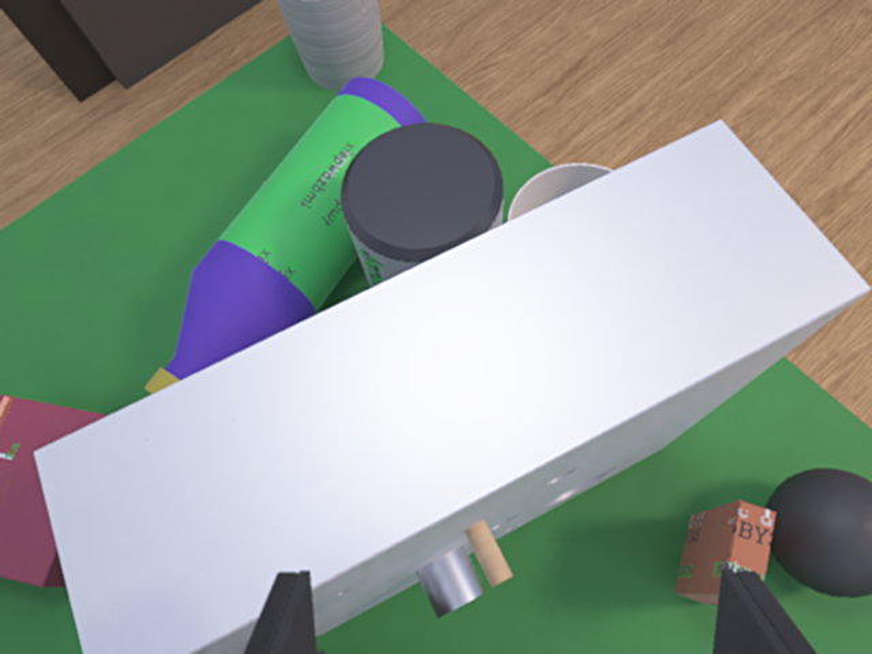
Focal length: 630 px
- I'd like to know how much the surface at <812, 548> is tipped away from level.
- 49 degrees
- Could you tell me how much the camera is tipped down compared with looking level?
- 68 degrees
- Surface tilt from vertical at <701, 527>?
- 0 degrees
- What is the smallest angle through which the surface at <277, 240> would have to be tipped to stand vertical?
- 73 degrees
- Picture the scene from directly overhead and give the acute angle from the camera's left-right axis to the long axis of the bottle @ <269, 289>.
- 58 degrees
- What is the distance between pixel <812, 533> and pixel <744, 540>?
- 4.0 centimetres
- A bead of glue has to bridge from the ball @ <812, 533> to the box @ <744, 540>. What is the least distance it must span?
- 1.2 centimetres
